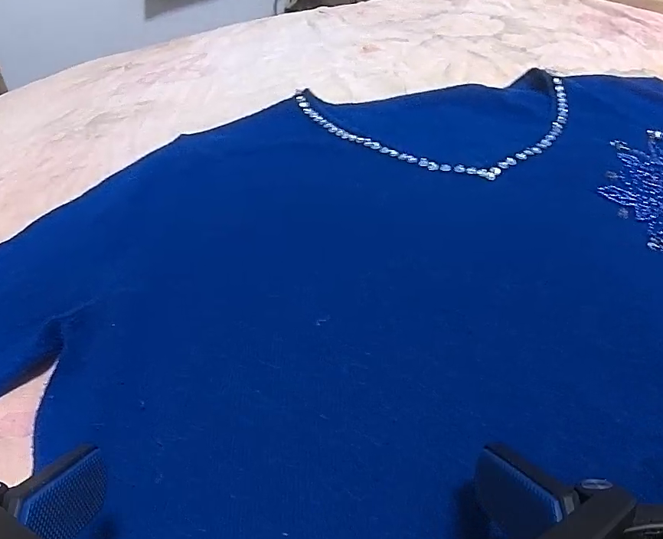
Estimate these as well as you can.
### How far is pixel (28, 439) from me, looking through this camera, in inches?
8.1in

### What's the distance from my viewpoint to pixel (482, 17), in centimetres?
52.7cm

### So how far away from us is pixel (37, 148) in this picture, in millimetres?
453mm

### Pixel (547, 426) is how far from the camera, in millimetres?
170mm

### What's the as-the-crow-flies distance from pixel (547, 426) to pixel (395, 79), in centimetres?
31.8cm

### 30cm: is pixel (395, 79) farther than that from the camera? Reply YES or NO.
YES

